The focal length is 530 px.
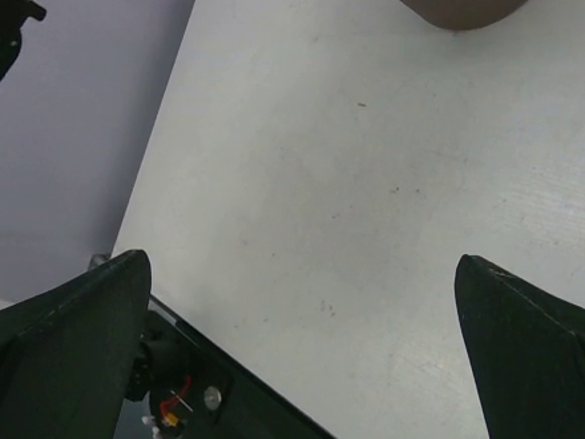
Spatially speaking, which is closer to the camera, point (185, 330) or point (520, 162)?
point (520, 162)

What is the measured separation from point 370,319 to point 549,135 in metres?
0.25

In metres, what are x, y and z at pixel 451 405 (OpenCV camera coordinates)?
(0.146, 0.170, 0.482)

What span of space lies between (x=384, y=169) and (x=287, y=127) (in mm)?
159

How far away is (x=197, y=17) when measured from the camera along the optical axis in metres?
0.82

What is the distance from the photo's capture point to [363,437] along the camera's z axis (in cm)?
53.7

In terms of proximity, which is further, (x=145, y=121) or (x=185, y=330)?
(x=145, y=121)

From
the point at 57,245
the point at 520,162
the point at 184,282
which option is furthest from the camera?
the point at 57,245

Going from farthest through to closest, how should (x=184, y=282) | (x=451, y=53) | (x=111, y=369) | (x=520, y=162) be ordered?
(x=184, y=282) → (x=451, y=53) → (x=520, y=162) → (x=111, y=369)

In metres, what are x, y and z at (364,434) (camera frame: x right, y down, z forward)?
(0.074, 0.217, 0.536)

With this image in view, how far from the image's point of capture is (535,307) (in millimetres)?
98

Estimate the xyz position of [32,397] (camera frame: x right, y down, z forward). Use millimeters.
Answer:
(-43, 29, 89)

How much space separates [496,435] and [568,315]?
0.120 ft

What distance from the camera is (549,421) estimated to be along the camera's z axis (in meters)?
0.09

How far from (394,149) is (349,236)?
0.351 feet

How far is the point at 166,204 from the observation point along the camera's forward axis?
80.8 cm

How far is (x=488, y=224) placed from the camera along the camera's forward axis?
48.1 centimetres

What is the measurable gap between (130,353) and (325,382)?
18.44 inches

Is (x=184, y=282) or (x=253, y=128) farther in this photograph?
(x=184, y=282)

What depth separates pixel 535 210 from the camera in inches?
17.93

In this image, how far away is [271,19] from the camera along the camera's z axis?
0.71 metres

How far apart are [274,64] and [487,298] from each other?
622 mm

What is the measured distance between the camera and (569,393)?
83 mm
